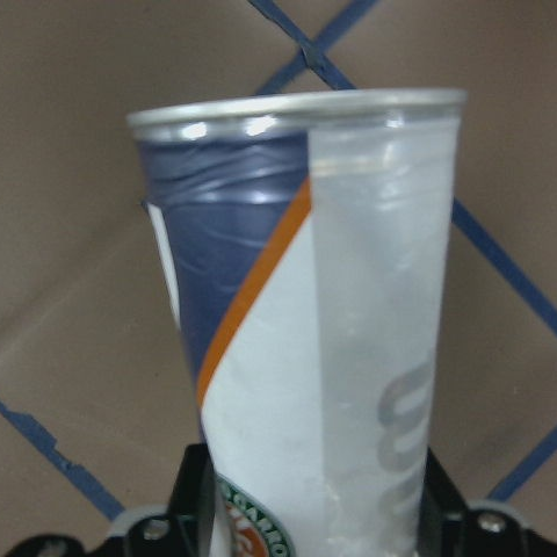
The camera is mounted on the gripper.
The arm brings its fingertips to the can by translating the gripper zero centimetres to the left, eight centimetres up and two centimetres back.
